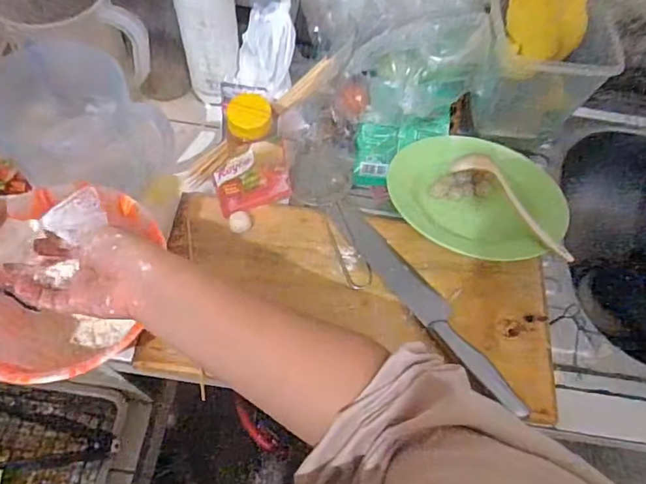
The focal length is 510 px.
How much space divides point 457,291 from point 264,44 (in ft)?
1.125

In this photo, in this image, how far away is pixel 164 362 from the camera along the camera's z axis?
471mm

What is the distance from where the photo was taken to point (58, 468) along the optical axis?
642 millimetres

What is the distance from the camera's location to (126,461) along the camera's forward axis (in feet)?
2.115

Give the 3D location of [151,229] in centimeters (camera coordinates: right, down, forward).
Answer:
(-15.9, -1.1, 46.9)

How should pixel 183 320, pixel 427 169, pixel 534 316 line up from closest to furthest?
pixel 183 320, pixel 534 316, pixel 427 169

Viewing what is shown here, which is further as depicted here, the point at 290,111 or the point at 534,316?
the point at 290,111

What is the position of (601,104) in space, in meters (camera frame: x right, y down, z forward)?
(0.388, -0.193, 0.710)

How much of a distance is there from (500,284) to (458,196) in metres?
0.112

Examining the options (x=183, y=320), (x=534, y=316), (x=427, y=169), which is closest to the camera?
(x=183, y=320)

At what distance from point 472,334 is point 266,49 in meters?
0.379

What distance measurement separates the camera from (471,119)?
63.0cm

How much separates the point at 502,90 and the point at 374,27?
6.63 inches

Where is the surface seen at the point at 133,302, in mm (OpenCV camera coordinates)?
(-139, 45, 373)

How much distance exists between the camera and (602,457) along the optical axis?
3.517 ft

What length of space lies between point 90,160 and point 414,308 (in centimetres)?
39.3

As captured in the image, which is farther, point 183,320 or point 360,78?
point 360,78

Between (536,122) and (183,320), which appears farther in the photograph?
(536,122)

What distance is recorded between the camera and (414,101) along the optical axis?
527mm

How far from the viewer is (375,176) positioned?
61.6 cm

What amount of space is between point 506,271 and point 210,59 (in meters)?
0.406

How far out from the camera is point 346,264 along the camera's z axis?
527mm

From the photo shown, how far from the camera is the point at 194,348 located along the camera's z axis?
0.372 m
